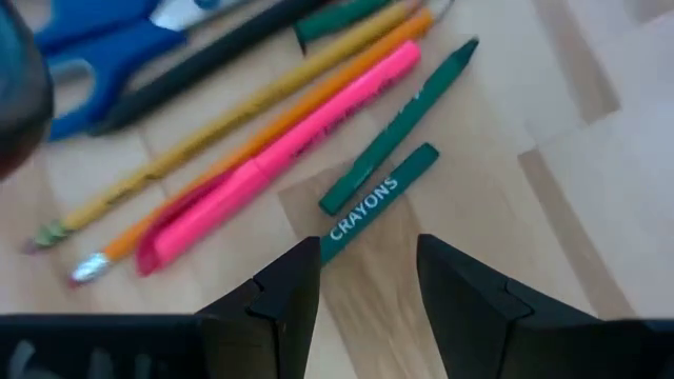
To close the gap between the yellow pencil at pixel 228,120 and the longer green crayon by moving only the yellow pencil at pixel 228,120, which way should the arm slide it in the image, left or right?
Answer: right
Working left-to-right across the frame, which of the yellow pencil at pixel 228,120 and the blue-handled scissors gets handled last, the blue-handled scissors or the yellow pencil at pixel 228,120?
Answer: the yellow pencil
With zero at the image's left edge, would a horizontal ruler reading at the blue-handled scissors exceed one at the orange pencil at pixel 268,133?
Answer: no
Would light from a torch held at the orange pencil at pixel 268,133 have to travel left or right across the picture to reach the longer green crayon?
Answer: right
If you scatter-plot the objects' pixel coordinates on matplotlib's default y-up axes without inverting them, which of the blue-handled scissors or the yellow pencil at pixel 228,120 is plotted higher?
Answer: the yellow pencil
